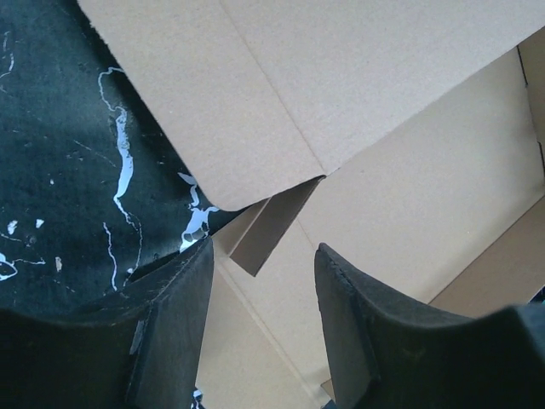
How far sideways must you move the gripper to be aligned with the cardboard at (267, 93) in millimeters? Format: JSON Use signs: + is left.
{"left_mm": -2}
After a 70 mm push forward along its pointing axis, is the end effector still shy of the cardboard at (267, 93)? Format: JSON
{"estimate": false}
